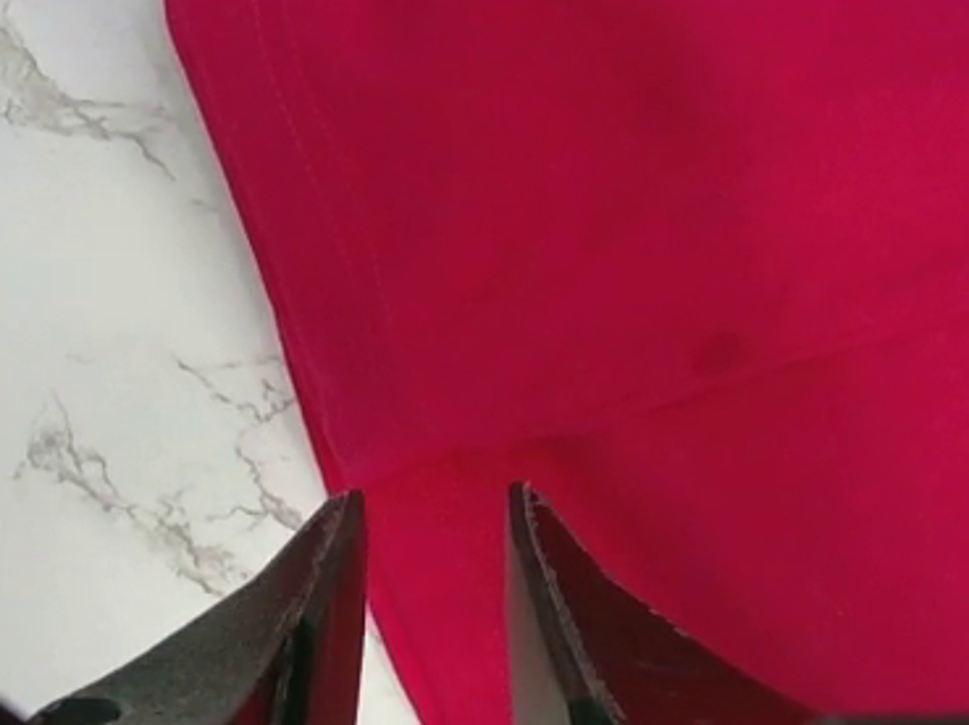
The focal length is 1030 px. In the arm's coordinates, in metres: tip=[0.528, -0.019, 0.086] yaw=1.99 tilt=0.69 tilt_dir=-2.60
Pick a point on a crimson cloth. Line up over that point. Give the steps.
Crimson cloth: pixel (770, 185)
Going straight down, the gripper lands at: (463, 425)
Gap right in the image ≈ 0.058 m
Gap up in the image ≈ 0.047 m
Image right, in the arm's axes = (cos(yaw), sin(yaw)) = (cos(1.99), sin(1.99)) = (-0.407, 0.913)
Image up, in the arm's axes = (-sin(yaw), cos(yaw)) = (-0.913, -0.407)
Move = gap right × image right + gap up × image up = 0.058 × (-0.407, 0.913) + 0.047 × (-0.913, -0.407) = (-0.067, 0.034) m
Target = tip + move = (0.528, -0.019) + (-0.067, 0.034) = (0.461, 0.015) m
Distance to move = √((-0.067)² + 0.034²) = 0.075 m
Lined up already (within 0.02 m)? 0.075 ≥ 0.02, so no
